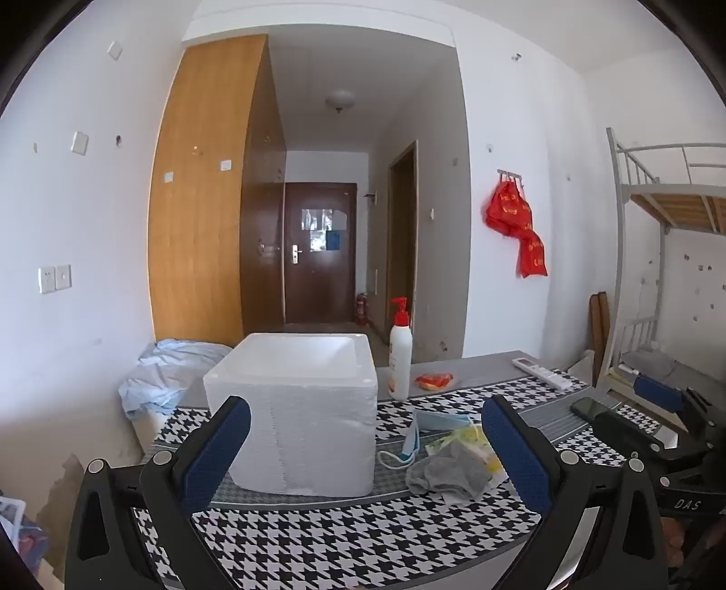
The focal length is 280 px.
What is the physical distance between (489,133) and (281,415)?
1.868 m

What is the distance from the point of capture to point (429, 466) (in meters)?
0.314

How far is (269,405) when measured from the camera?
253mm

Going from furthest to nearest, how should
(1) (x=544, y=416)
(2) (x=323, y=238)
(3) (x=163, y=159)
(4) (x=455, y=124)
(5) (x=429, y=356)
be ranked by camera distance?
(2) (x=323, y=238), (5) (x=429, y=356), (4) (x=455, y=124), (3) (x=163, y=159), (1) (x=544, y=416)

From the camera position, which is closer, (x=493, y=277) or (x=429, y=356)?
(x=493, y=277)

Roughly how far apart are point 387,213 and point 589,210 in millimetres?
2121

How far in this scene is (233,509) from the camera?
0.811 ft

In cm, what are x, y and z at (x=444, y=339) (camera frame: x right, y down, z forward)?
(54.4, 16.4, 186.3)

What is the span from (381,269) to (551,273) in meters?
1.992

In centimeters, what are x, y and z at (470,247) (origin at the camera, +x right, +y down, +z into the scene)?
(60.7, -39.6, 150.1)

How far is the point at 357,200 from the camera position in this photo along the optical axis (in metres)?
3.822

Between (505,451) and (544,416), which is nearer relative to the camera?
(505,451)

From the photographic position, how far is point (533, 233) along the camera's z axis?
146.9 centimetres

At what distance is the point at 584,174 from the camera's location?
1.563m

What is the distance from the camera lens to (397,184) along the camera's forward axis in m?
2.766

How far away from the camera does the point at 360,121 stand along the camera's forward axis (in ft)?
8.605

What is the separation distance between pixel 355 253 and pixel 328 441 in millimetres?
3863

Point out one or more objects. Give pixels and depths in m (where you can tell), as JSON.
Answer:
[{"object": "white pump bottle", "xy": [400, 350], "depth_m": 0.512}, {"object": "bunk bed", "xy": [659, 262]}, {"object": "blue face mask", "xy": [434, 420], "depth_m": 0.410}, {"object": "black phone", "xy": [590, 407], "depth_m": 0.410}, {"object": "red packet", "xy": [434, 380], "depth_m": 0.575}, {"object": "grey cloth", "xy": [449, 470], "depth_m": 0.300}]
